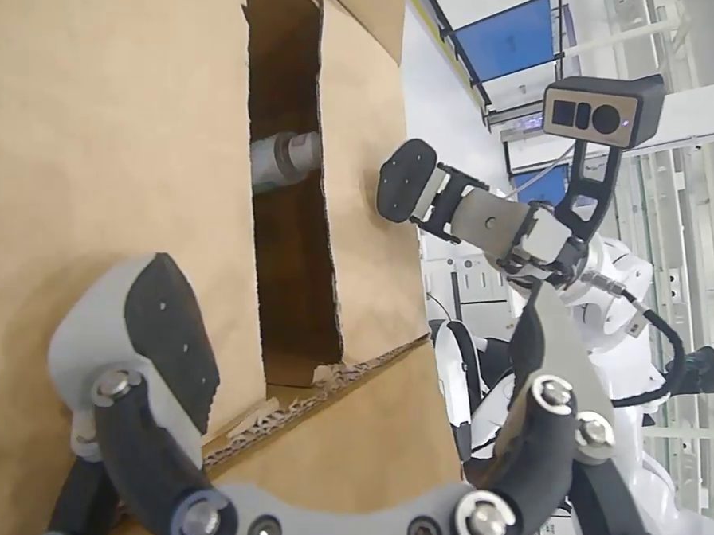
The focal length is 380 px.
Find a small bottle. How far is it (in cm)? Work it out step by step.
Position in the image: (283, 158)
Endpoints: (277, 132), (292, 185)
Span in pixels = sqrt((292 - 277)^2 + (185 - 132)^2) = 55 px
Physical span: about 3.9 cm
Depth = focal length * physical span / span in pixels = 380 * 3.9 / 55 = 26.9 cm
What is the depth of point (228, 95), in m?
0.15
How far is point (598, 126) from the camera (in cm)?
23.7
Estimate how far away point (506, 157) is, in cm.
619.8
